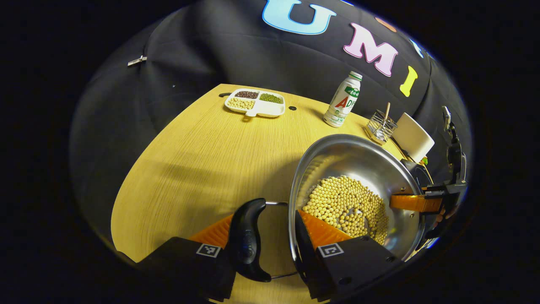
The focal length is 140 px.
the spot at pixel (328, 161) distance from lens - 20.2cm
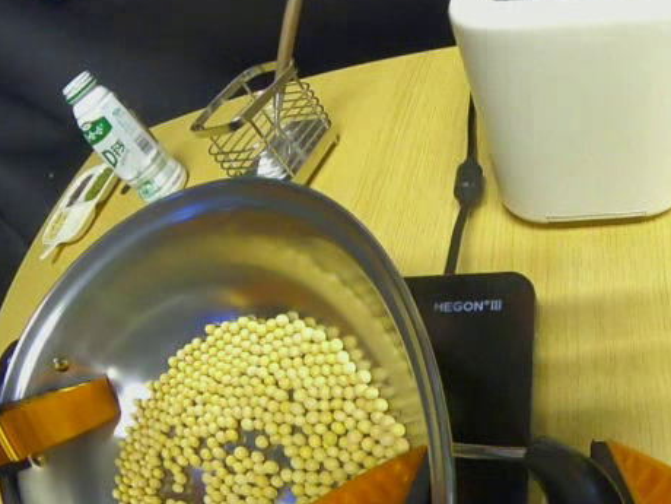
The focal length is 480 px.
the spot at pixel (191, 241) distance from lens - 23.3cm
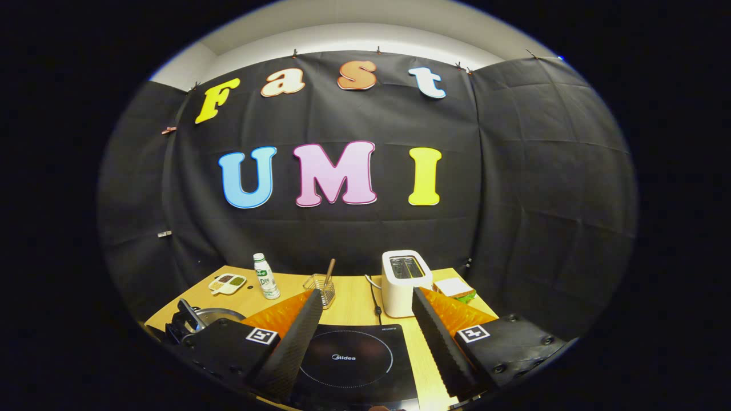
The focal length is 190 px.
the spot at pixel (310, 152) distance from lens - 78.8cm
